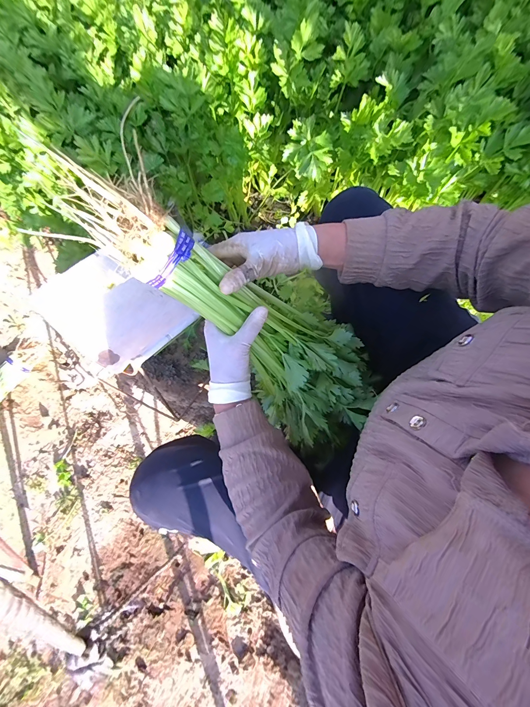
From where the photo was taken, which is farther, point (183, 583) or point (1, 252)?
point (1, 252)

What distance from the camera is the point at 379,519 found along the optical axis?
8.25 inches

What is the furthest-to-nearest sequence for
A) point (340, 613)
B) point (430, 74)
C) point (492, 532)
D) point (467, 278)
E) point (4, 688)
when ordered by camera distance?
point (4, 688), point (430, 74), point (467, 278), point (340, 613), point (492, 532)

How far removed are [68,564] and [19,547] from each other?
165 mm

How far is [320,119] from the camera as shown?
2.334ft

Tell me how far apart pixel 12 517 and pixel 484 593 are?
50.44 inches

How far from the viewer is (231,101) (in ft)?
2.387

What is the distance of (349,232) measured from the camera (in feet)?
1.074

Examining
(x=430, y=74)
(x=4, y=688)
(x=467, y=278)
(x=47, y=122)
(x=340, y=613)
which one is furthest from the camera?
(x=4, y=688)

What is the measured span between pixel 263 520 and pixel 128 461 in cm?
72.5

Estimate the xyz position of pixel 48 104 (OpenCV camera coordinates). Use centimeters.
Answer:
(-45.9, -52.8, 61.9)

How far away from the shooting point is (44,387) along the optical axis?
40.60 inches

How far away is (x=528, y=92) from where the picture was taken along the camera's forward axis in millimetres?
598

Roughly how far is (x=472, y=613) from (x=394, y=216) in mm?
337

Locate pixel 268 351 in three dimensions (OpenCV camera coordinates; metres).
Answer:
(0.004, -0.003, 0.382)

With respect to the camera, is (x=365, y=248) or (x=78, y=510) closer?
(x=365, y=248)

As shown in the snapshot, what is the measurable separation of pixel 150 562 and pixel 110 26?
4.738 feet

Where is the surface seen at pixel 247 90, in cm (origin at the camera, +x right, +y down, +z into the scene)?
(-3.9, -58.2, 64.5)

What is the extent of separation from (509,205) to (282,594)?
0.915 metres

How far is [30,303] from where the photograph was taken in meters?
1.009

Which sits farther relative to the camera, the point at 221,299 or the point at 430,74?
the point at 430,74

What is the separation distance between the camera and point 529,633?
119 millimetres

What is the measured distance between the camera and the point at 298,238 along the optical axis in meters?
0.324
